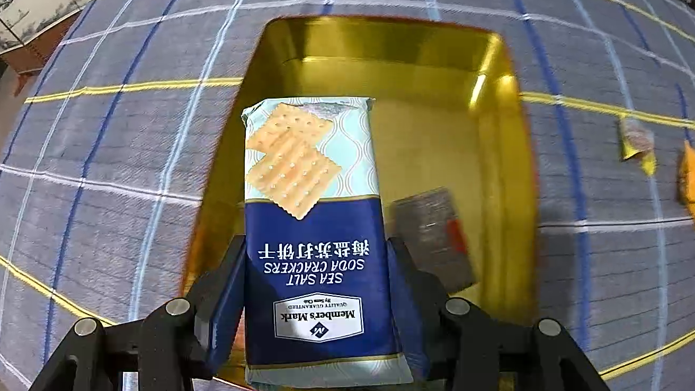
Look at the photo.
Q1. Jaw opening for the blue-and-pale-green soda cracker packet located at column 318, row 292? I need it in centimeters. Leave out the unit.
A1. 4.8

